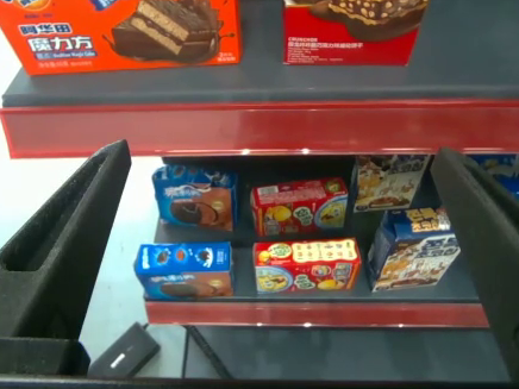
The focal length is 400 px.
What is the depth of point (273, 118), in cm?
28.3
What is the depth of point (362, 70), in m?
0.30
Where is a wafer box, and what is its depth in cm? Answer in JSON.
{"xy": [357, 1], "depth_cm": 26.1}
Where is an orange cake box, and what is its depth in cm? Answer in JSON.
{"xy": [92, 16], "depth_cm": 27.3}
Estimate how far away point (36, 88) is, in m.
0.30
